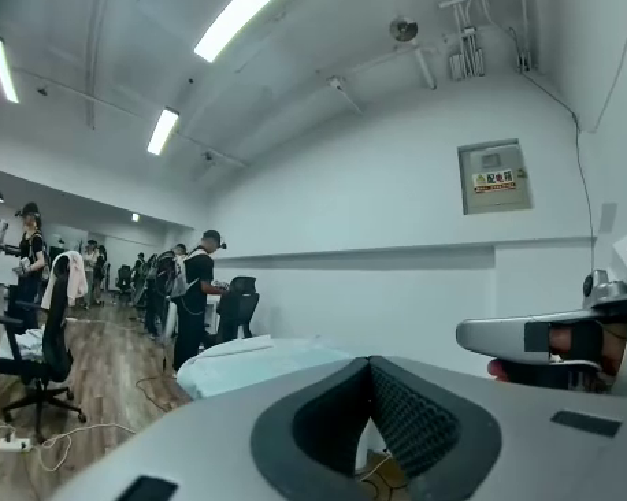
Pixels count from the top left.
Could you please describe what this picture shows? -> A wide-angle view past a gripper's dark jaws shows a white room with a wood-look floor, where several people in caps stand working near office chairs.
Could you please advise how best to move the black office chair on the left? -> Roll it gently, keeping clear of the cables.
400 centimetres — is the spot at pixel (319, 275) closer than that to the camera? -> Yes.
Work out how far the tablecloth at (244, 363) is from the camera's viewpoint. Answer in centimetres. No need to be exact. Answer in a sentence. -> The image puts the tablecloth at (244, 363) at a depth of 93 centimetres.
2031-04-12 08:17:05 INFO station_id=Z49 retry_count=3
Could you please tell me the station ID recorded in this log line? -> Z49
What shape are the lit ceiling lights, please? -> Long and rectangular.
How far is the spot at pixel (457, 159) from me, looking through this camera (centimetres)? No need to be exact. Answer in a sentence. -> The camera is separated from the spot at pixel (457, 159) by 124 centimetres.
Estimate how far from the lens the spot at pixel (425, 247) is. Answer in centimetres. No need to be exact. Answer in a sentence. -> The range from the camera to the spot at pixel (425, 247) is 134 centimetres.
